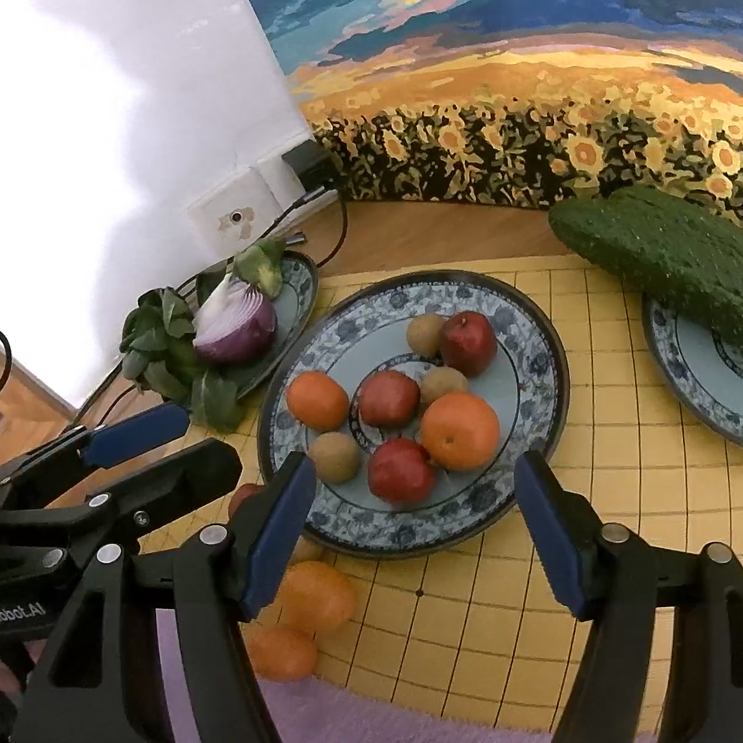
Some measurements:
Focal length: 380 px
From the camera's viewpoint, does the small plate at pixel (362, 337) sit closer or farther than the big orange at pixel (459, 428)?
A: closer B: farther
B
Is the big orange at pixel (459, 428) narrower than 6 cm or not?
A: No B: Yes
B
